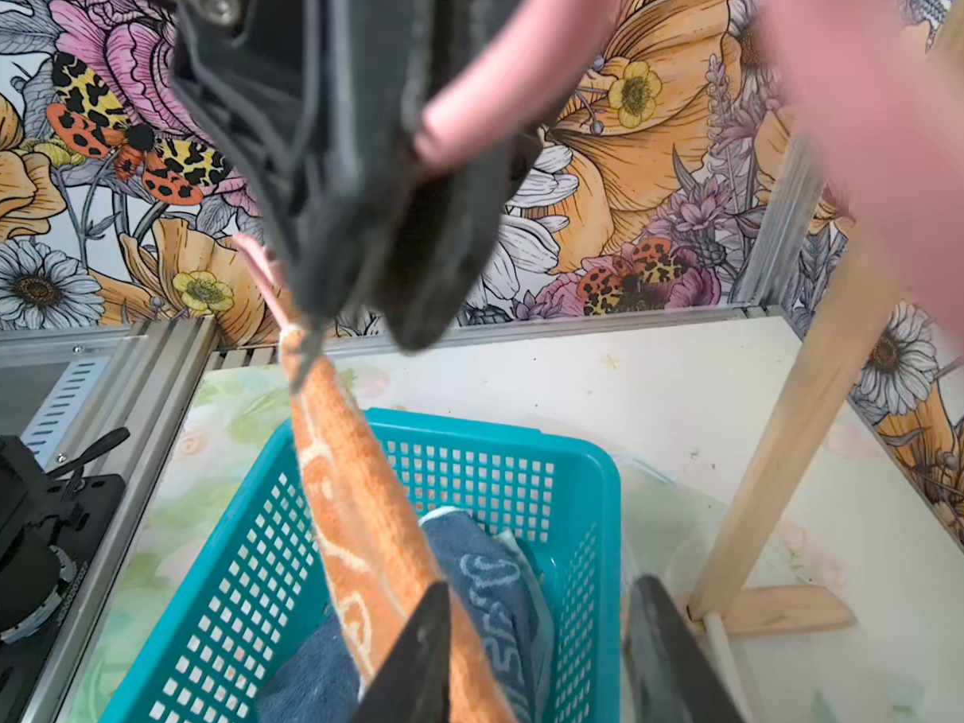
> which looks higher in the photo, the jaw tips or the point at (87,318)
The point at (87,318).
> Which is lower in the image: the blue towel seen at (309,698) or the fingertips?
The blue towel seen at (309,698).
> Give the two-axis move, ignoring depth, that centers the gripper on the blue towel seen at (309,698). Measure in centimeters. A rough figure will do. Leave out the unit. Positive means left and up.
+14, -26
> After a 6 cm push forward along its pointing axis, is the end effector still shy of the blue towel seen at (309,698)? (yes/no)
Yes.
